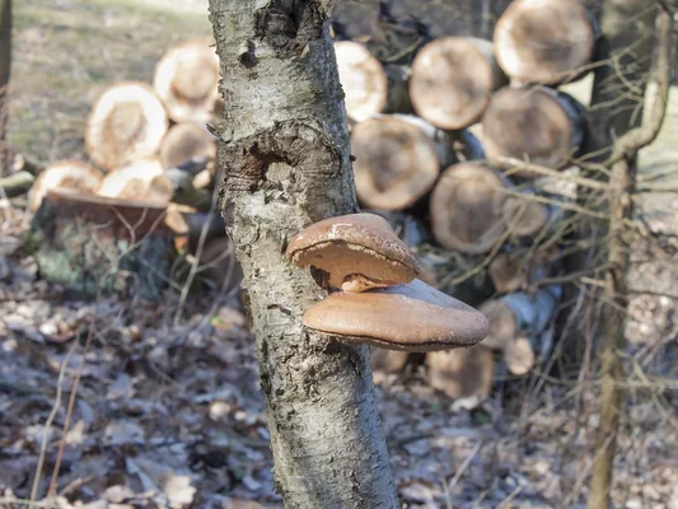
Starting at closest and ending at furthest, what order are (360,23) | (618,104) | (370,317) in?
(370,317) → (618,104) → (360,23)

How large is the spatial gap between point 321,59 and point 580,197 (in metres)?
3.92

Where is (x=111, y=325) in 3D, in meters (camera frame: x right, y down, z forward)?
(-1.57, 0.49, 5.34)

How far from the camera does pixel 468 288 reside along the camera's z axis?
649 cm

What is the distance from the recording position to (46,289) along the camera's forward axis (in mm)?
6009

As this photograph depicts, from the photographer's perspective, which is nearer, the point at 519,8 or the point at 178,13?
the point at 519,8

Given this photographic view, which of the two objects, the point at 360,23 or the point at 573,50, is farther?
the point at 360,23

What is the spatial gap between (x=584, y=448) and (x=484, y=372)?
6.65ft

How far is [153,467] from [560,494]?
231cm

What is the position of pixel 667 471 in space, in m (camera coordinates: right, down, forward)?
(2.20, 1.45, 5.26)

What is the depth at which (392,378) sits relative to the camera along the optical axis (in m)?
6.31

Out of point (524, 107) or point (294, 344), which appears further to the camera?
point (524, 107)

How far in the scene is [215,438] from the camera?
4.42 metres

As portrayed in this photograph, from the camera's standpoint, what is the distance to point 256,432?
4.67 meters

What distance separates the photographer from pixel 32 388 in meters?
4.31

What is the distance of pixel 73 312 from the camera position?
567cm

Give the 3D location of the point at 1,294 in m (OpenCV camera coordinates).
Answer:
(-2.45, 0.29, 5.62)

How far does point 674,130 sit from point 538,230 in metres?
10.3

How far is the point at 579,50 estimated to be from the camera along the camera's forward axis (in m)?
6.00

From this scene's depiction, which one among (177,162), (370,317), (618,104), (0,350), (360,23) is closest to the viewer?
(370,317)

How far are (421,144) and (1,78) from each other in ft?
15.6

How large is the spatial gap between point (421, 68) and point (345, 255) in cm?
532

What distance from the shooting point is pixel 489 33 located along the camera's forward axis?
601 inches
